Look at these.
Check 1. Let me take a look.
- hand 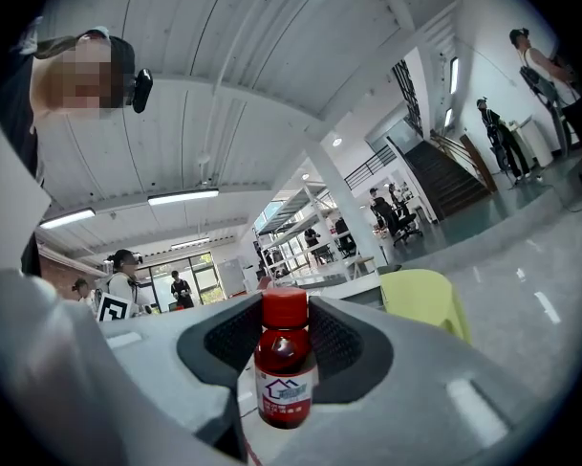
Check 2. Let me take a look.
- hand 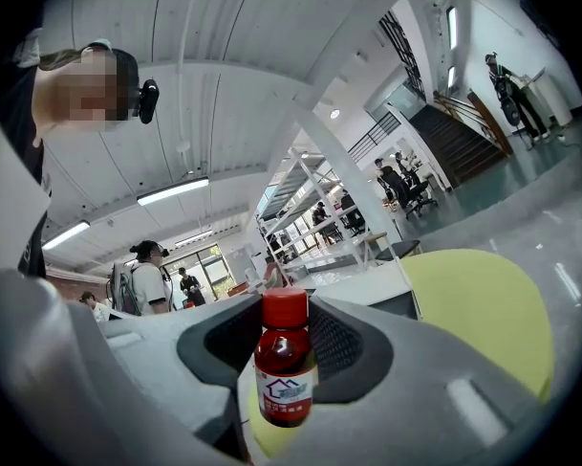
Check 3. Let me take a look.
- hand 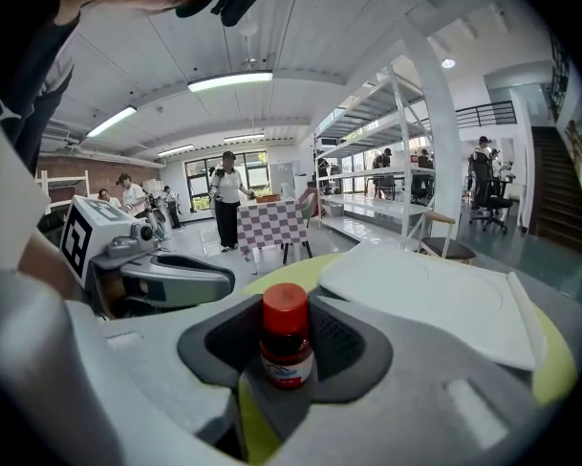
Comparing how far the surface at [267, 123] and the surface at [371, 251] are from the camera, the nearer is the surface at [371, 251].
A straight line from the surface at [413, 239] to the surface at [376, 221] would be 76 centimeters long.
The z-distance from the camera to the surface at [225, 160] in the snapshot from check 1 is 214 centimeters.
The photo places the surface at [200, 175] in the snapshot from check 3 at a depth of 471 centimeters.
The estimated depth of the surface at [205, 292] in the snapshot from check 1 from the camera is 457 centimeters.
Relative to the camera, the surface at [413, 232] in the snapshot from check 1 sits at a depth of 246 centimeters.
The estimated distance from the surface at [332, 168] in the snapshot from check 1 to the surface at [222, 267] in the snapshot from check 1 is 470 centimeters.
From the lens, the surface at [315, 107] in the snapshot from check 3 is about 282 centimeters away.
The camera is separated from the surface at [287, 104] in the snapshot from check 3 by 262 centimeters.
